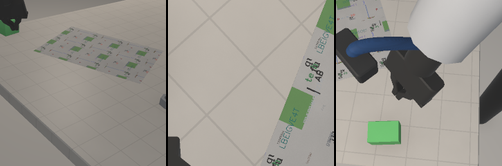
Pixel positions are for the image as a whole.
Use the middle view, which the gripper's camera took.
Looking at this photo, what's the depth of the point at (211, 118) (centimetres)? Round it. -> Close to 18 cm.
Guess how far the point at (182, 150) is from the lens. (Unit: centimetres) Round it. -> Roughly 17 cm from the viewpoint.
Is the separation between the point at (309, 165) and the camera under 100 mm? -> no
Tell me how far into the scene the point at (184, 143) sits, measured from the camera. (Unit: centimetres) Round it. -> Its depth is about 17 cm.
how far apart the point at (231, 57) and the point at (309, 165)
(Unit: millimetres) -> approx 102 mm
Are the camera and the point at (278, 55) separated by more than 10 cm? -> yes
